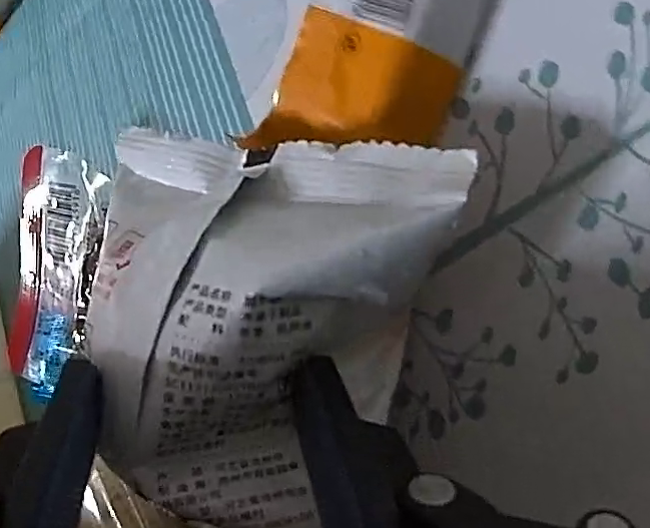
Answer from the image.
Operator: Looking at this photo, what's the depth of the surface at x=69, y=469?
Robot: About 88 millimeters from the camera.
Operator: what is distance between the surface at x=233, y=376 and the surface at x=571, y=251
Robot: Roughly 74 millimeters.
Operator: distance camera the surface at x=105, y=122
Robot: It's about 223 millimeters away.
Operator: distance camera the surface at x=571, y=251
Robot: Its depth is about 125 millimeters.
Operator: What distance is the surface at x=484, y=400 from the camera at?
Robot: Approximately 137 millimeters.
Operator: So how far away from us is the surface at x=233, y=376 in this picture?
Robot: The camera is 112 millimeters from the surface at x=233, y=376.
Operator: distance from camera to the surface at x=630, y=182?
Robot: That's 116 millimeters.
